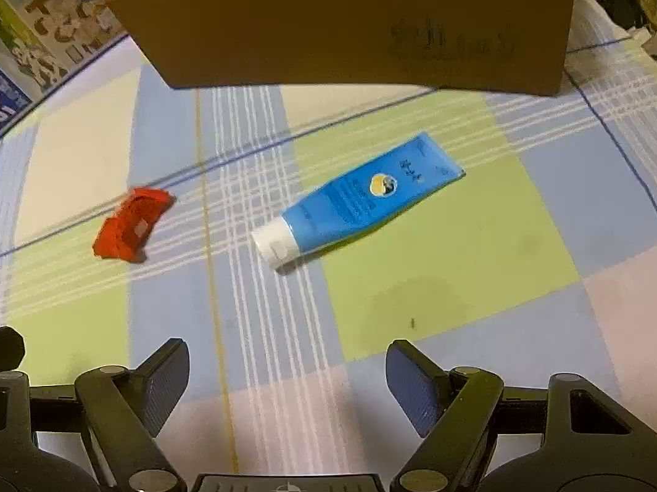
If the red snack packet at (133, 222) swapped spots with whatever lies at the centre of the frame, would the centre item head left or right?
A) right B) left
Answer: B
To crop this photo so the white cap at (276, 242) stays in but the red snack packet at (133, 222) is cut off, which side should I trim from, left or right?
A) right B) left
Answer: B
